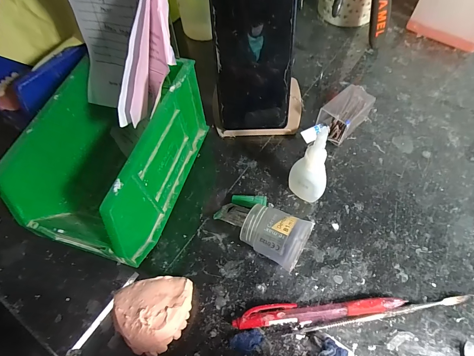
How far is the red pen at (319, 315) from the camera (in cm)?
22.1
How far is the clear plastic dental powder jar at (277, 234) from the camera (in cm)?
23.4
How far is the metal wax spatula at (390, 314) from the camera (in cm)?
22.0
